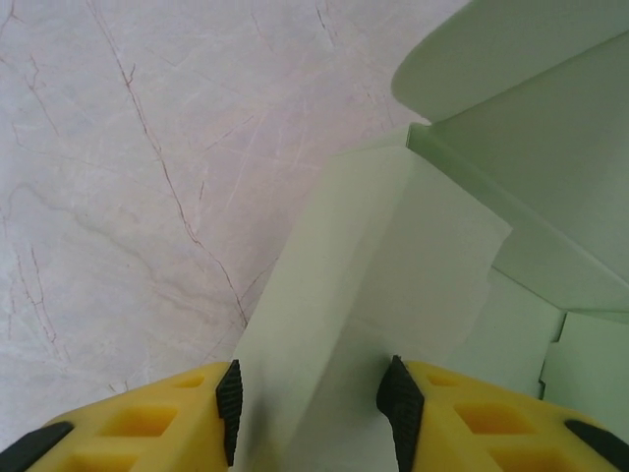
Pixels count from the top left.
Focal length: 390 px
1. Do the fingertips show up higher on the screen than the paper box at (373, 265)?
No.
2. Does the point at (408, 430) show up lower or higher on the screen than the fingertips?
Lower.
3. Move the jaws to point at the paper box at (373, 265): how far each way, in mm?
Right by 13 mm; up by 26 mm.
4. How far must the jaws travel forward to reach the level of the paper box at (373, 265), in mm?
11 mm.
